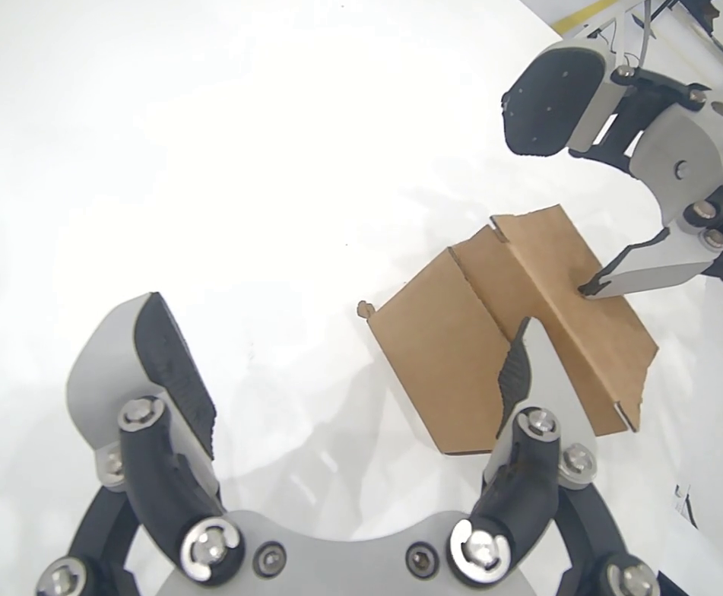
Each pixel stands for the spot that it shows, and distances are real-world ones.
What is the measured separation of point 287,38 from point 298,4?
56 mm

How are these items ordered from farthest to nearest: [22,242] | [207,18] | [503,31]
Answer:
[503,31]
[207,18]
[22,242]

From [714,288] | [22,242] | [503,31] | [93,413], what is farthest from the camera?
[714,288]

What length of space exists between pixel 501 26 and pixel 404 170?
33.7 cm

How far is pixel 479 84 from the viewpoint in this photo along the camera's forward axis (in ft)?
1.20

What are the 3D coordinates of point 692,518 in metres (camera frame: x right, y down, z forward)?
(1.052, 0.703, 1.083)

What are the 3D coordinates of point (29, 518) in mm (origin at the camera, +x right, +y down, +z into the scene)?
(-117, 78, 115)

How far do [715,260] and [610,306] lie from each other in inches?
1.50

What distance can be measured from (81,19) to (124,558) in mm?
298

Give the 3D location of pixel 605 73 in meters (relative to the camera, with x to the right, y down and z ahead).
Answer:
(0.111, -0.103, 0.163)

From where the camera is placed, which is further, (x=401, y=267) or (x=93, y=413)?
(x=401, y=267)

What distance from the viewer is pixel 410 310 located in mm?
178

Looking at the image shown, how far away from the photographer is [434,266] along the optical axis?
160 millimetres

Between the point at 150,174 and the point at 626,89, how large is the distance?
0.24m

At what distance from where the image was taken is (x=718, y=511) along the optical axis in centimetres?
115.0

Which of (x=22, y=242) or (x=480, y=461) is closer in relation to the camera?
(x=22, y=242)

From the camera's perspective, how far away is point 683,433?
0.27 metres

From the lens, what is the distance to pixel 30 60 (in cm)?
18.6

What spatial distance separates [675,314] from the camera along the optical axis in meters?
0.33

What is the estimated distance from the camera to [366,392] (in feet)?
0.61

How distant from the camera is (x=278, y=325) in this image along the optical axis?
0.600ft

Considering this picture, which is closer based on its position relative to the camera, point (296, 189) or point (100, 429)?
point (100, 429)

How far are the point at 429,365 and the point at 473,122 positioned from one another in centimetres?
25.5
